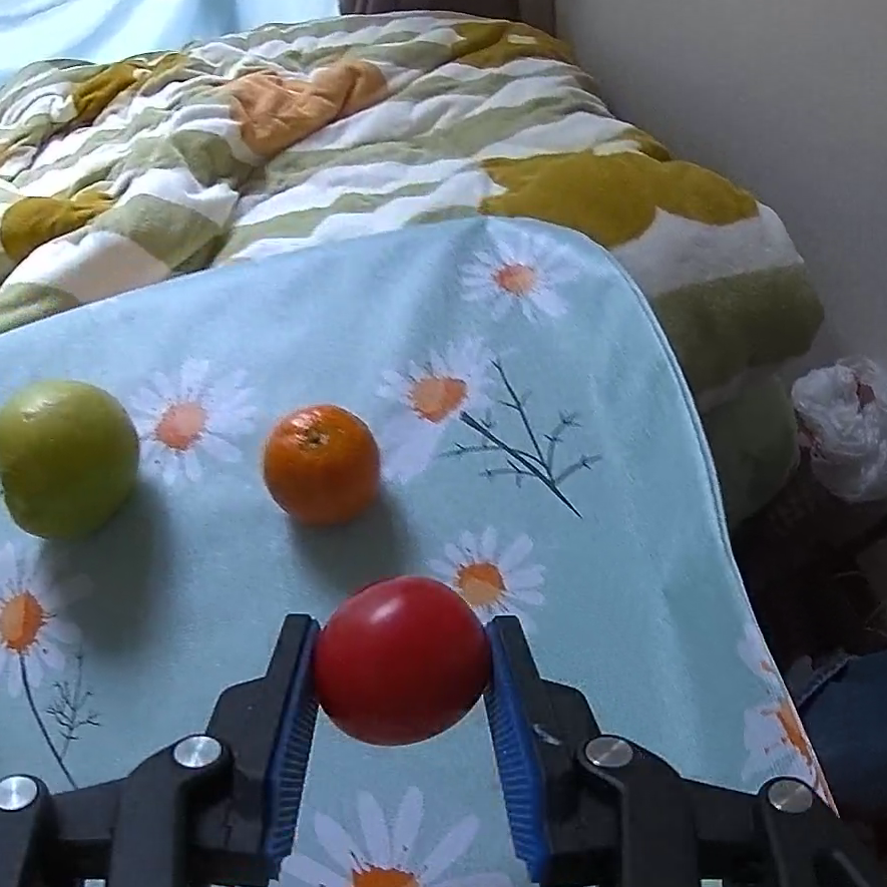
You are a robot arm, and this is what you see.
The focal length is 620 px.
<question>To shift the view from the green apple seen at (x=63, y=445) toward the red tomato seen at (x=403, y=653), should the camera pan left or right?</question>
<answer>right</answer>
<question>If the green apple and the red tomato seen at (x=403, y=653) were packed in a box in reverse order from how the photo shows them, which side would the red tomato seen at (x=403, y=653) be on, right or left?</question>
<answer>left</answer>
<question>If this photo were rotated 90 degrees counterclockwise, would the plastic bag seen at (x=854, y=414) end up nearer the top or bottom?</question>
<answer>top</answer>
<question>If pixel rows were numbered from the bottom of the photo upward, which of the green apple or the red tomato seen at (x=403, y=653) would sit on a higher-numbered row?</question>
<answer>the green apple</answer>
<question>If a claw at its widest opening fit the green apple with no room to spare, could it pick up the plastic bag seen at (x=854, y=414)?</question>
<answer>no</answer>
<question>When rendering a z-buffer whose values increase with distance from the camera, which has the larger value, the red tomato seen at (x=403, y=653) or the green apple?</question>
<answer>the green apple</answer>
